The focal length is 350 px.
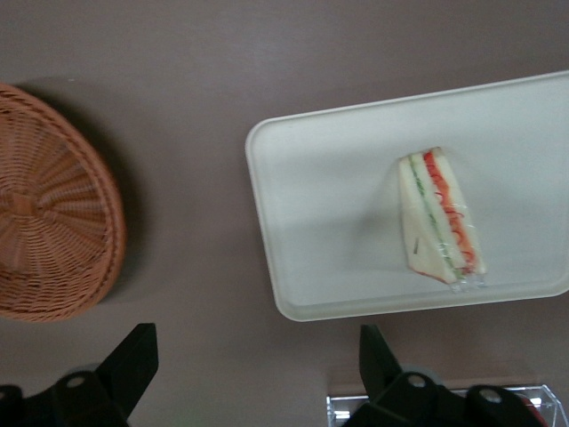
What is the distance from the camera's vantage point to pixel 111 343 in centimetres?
51.2

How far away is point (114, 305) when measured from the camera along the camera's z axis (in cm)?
48.7

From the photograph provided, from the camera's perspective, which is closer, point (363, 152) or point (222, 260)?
point (363, 152)

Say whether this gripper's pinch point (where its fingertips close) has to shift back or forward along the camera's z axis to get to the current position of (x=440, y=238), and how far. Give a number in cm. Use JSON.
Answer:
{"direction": "forward", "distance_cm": 17.3}

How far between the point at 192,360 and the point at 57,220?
27.0 centimetres

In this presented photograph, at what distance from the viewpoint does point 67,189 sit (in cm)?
41.6

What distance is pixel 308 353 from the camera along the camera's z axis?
19.47 inches

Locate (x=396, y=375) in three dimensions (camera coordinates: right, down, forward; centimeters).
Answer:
(3.5, 5.1, 11.0)

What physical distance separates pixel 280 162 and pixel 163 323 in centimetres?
28.9

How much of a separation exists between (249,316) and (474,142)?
355 mm

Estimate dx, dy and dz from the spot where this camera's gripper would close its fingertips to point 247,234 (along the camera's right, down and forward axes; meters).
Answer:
(-0.038, -0.032, 0.275)

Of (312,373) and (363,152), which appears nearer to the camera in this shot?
(363,152)

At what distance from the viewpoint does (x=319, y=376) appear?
50.7cm

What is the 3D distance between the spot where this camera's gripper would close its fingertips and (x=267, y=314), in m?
0.324

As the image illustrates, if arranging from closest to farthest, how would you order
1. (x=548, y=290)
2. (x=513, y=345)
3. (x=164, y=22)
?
(x=164, y=22)
(x=548, y=290)
(x=513, y=345)

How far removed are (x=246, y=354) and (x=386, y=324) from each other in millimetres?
204

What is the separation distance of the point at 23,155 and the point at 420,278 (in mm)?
507

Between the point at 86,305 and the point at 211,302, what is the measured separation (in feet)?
0.498

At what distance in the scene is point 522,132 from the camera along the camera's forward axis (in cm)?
37.4

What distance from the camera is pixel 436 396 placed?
9.8 cm

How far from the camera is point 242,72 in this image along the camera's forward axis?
0.375 meters

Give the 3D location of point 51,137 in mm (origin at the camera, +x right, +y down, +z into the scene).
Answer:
(-273, -93, 396)

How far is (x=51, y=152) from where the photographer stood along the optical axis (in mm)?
401

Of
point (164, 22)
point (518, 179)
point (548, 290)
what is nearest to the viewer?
point (164, 22)

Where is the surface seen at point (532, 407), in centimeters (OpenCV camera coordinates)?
(34.7, 26.8, 48.7)

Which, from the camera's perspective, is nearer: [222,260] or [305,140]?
[305,140]

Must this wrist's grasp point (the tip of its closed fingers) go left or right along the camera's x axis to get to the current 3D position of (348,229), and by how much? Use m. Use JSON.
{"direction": "right", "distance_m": 0.088}
